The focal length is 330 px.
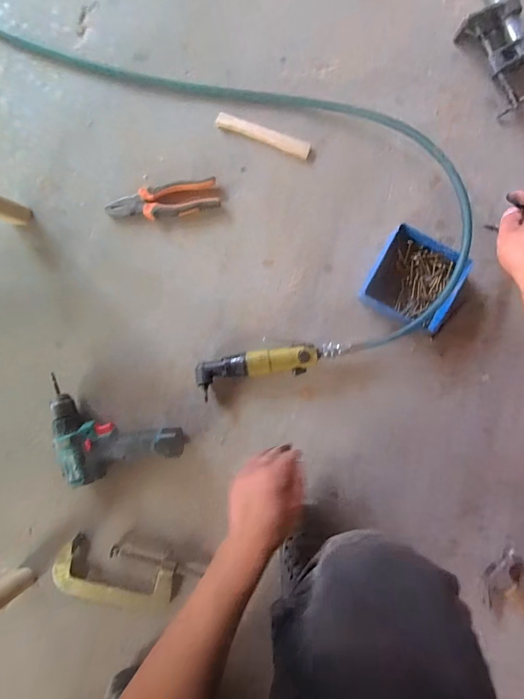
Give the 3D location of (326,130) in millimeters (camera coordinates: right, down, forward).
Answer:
(109, -368, 556)

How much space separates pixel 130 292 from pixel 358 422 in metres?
0.455

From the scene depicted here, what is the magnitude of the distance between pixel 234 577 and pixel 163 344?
36.6cm

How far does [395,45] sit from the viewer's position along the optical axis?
556mm

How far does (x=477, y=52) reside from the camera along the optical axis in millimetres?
544

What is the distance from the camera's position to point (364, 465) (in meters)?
0.566

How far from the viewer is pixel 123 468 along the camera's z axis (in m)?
0.543

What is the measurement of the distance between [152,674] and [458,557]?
49.2cm

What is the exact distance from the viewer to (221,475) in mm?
571

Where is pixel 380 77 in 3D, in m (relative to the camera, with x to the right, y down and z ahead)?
(0.203, -0.463, 0.562)

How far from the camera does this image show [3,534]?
598mm

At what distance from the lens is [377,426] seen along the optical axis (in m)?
0.575

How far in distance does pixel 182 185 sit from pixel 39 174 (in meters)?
0.243

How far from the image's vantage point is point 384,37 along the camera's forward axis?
556 mm

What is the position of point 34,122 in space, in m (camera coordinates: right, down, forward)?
(-0.382, -0.382, 0.556)

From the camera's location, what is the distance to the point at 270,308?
57.2 centimetres

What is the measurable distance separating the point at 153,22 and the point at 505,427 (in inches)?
35.87

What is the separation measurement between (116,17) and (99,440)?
0.704 metres
